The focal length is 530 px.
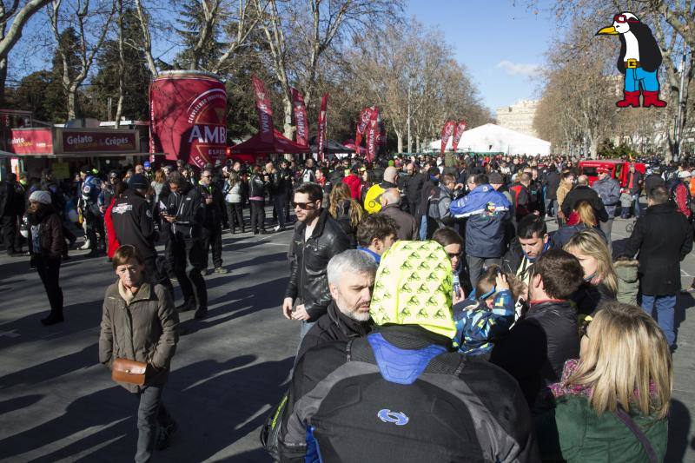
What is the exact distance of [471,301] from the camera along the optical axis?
344 centimetres

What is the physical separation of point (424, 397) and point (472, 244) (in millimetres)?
5280

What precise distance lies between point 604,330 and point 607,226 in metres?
8.37

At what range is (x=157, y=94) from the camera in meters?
14.9

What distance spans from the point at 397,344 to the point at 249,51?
30.7 metres

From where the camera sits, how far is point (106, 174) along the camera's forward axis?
20.0m

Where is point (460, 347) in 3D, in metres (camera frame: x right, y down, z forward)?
(0.52, 0.53, 2.45)

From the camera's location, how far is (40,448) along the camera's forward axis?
3.93 metres

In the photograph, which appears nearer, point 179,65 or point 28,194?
point 28,194

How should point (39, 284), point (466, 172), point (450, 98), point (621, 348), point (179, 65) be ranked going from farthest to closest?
point (450, 98)
point (179, 65)
point (466, 172)
point (39, 284)
point (621, 348)

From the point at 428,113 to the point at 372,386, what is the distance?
60293 millimetres

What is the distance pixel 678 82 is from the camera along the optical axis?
57.6 ft

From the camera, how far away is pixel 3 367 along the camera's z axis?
541 cm

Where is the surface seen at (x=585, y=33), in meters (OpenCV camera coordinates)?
(6.89, -5.72, 15.41)

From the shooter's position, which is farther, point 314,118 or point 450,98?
point 450,98

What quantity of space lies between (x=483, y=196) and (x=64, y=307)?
19.2 feet

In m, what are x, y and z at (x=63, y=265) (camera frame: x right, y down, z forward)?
(-5.45, 0.65, 10.25)

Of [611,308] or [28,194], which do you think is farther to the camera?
[28,194]

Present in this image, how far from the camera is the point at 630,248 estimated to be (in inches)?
228

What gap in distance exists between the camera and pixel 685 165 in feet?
49.5

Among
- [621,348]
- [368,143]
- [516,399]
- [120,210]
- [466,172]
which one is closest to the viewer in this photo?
[516,399]

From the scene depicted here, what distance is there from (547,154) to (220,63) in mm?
33980

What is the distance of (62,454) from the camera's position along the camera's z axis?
152 inches
